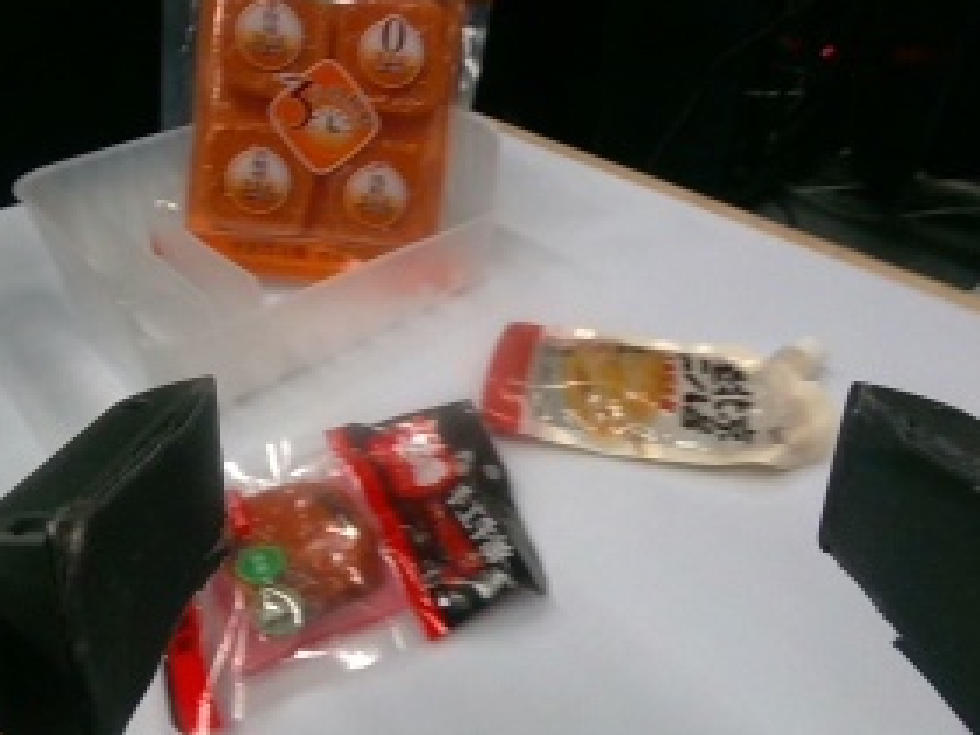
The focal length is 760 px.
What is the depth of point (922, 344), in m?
0.418
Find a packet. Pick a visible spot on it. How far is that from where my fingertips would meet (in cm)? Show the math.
Where the fingertips would meet: pixel (506, 432), depth ~ 11.2 cm
Packet: pixel (621, 397), depth ~ 36.1 cm
Forward = object depth - fingertip depth = 36.1 - 11.2 = 24.9 cm
Right of the fingertips ~ 7.4 cm
Down from the fingertips ~ -0.2 cm
Straight-line distance = sqrt(forward**2 + right**2 + down**2) = sqrt(24.9**2 + 7.4**2 + (-0.2)**2) = 26.0 cm
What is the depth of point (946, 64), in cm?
141.6
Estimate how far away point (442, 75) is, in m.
0.439
